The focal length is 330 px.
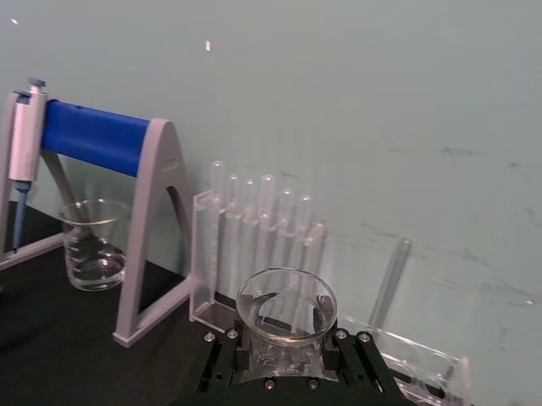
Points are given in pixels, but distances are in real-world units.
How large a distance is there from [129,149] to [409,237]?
13.30 inches

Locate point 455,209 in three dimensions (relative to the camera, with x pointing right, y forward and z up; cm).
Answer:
(19.0, 33.8, -0.6)

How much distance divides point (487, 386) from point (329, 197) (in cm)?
27.9

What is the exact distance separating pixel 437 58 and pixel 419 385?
366 mm

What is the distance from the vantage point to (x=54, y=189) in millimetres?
676

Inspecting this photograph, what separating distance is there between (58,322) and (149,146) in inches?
10.64

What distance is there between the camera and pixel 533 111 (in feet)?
0.937

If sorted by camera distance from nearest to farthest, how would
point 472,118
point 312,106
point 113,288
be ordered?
point 472,118 < point 312,106 < point 113,288

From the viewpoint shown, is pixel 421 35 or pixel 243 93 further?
pixel 243 93

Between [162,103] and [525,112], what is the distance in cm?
43.1

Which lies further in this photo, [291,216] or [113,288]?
[113,288]

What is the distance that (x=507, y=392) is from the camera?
36.8 cm

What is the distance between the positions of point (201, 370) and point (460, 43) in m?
0.333

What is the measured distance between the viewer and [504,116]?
0.296m

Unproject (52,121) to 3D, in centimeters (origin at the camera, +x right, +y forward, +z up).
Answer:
(-29.7, 45.2, 11.2)

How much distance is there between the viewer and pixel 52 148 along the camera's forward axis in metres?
0.453

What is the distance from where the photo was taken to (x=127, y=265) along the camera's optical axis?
15.67 inches

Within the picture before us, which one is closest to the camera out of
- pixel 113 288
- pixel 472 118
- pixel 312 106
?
pixel 472 118

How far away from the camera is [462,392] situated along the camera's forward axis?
1.121 ft

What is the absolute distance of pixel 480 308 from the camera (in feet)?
1.162

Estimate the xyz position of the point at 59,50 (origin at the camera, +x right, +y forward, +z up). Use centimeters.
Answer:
(-35.1, 55.4, 25.7)

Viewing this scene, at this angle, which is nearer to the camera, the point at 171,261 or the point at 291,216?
the point at 291,216

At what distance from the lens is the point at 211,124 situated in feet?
1.480
